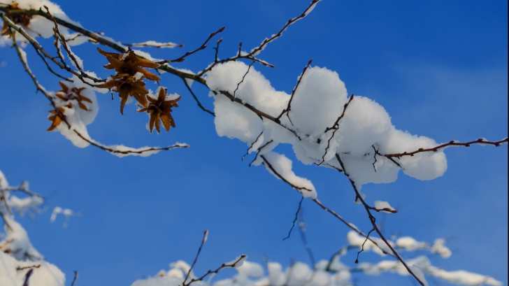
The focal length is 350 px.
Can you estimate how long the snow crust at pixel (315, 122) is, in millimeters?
259 mm
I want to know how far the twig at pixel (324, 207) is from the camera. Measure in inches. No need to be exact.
17 in
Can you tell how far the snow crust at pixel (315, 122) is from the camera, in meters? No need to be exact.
0.36 m
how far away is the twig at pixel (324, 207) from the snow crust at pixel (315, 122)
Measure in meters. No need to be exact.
0.13 m
